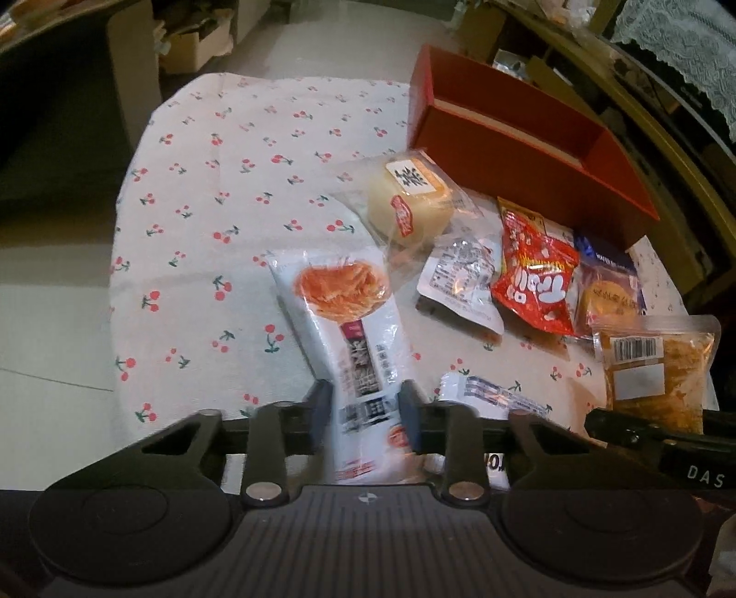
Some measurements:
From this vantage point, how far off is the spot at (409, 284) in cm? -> ~22.6 cm
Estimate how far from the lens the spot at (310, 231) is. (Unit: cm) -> ~22.7 cm
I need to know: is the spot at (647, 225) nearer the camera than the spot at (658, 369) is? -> No
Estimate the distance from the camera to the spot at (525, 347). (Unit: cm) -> ~22.6 cm
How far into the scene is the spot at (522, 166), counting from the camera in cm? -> ~25.7 cm
